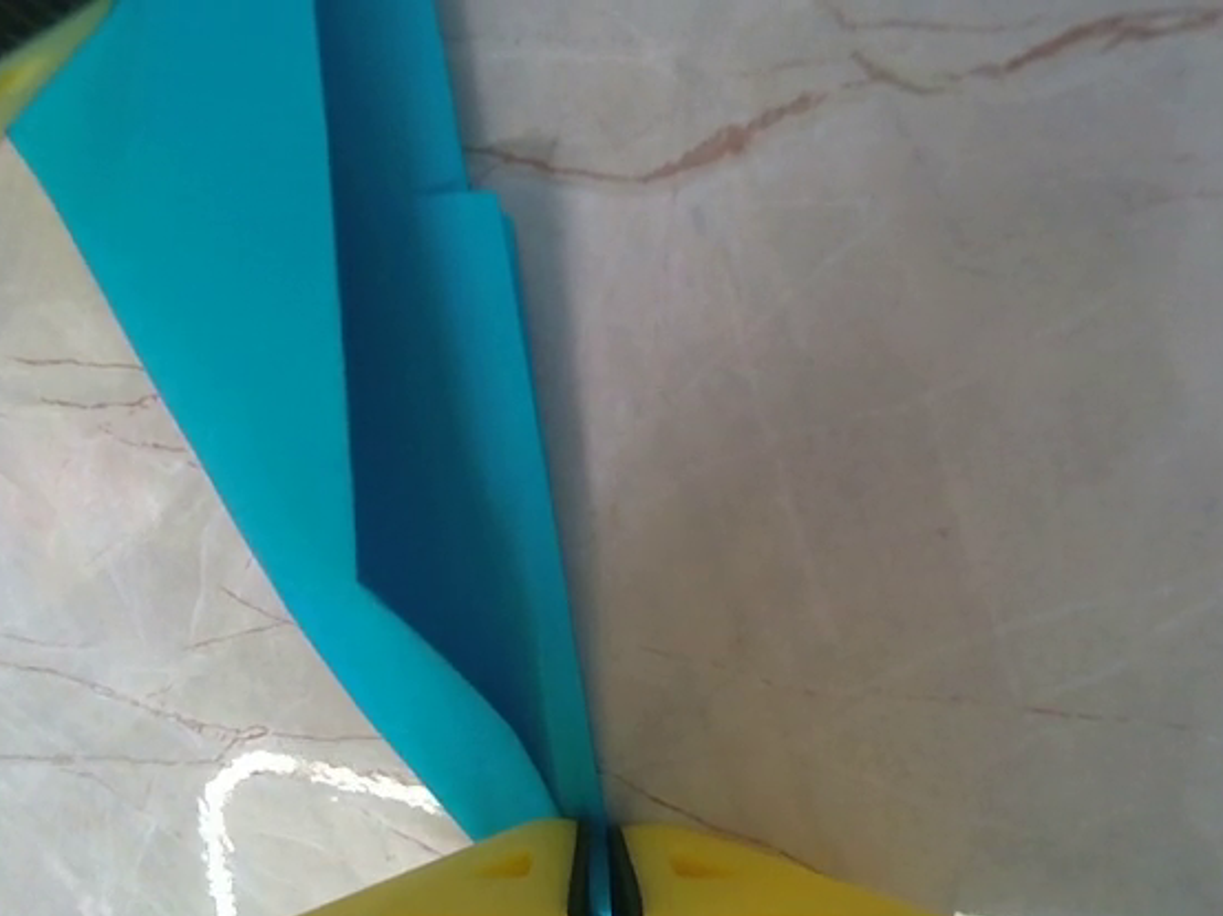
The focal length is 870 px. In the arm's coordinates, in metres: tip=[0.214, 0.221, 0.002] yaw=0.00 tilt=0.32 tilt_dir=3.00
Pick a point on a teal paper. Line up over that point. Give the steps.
Teal paper: pixel (252, 175)
Going straight down, the gripper lands at: (606, 860)
Offset right in the picture ≈ -0.023 m
Offset up in the picture ≈ 0.068 m
Picture right, in the arm's axes = (cos(yaw), sin(yaw)) = (cos(0.00), sin(0.00)) = (1.000, 0.000)
Picture up, in the arm's axes = (-sin(yaw), cos(yaw)) = (0.000, 1.000)
Move = offset right · picture right + offset up · picture up = -0.023 · (1.000, 0.000) + 0.068 · (0.000, 1.000) = (-0.023, 0.068) m
Goal = tip + move = (0.214, 0.221) + (-0.023, 0.068) = (0.191, 0.289) m
Distance to move = √((-0.023)² + 0.068²) = 0.072 m
Lined up already (within 0.02 m)? 0.072 ≥ 0.02, so no
